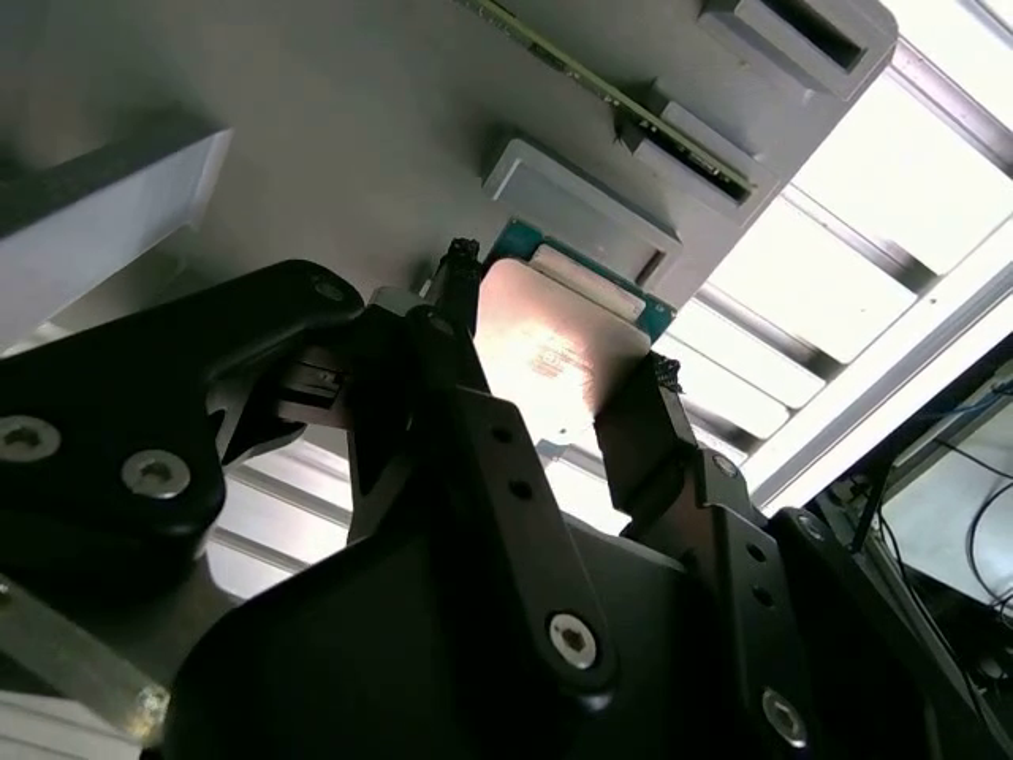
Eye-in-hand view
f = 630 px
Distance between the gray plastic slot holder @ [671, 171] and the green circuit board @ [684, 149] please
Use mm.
6 mm
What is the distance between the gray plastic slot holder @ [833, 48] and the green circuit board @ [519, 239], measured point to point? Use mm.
85 mm
